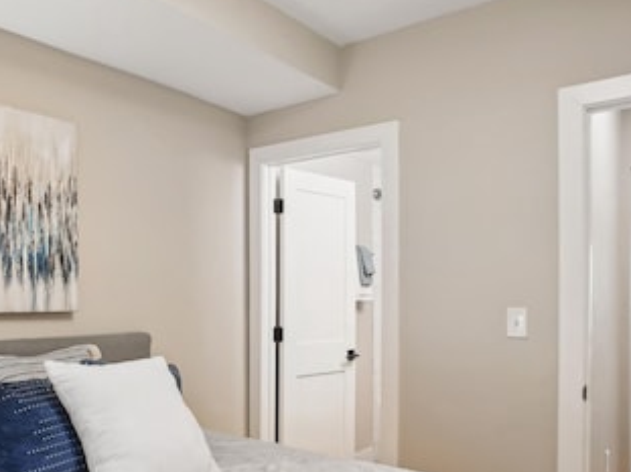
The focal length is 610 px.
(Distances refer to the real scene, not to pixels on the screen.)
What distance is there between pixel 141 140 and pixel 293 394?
171cm

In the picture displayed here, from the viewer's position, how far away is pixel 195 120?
10.6ft

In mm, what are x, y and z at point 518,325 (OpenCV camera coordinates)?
(822, 388, 2797)

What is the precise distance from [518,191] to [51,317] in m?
2.04

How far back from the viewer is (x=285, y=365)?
11.6 ft

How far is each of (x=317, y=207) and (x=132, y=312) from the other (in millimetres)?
1495

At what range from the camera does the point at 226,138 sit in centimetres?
346

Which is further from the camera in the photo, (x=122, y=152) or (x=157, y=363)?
(x=122, y=152)

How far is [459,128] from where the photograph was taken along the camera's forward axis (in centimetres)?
299

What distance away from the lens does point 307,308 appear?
373 centimetres

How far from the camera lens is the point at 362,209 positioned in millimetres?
4849

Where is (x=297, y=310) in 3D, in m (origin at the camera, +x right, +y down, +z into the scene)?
(-0.13, 0.45, 3.65)

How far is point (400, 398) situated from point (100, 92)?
79.0 inches

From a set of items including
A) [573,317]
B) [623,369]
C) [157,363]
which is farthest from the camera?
[623,369]

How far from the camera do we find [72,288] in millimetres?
2424

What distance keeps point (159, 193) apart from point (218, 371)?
1.05 meters

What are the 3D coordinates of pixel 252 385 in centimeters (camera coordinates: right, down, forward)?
(-37, 87, 346)

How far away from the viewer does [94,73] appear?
2.66 meters

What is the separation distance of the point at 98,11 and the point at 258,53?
0.76 metres

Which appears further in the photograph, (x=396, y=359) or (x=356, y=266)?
(x=356, y=266)

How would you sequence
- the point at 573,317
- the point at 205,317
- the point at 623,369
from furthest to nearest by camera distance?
the point at 623,369
the point at 205,317
the point at 573,317

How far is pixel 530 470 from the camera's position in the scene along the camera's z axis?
271cm

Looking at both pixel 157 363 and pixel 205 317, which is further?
pixel 205 317
